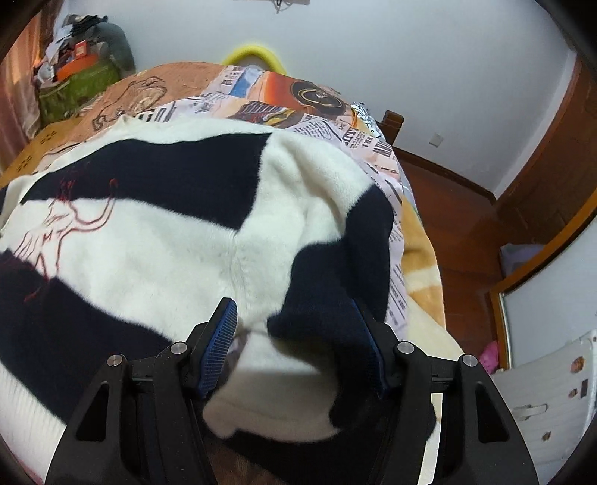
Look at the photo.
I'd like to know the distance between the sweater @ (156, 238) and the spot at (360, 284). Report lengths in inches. About 5.7 in
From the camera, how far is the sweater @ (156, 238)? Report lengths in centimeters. About 15.3 cm
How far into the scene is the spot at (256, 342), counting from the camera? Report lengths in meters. About 0.123 m
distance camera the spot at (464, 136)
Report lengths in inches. About 45.3 in
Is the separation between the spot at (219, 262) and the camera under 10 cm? No
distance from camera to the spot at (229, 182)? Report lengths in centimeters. About 16.6 cm
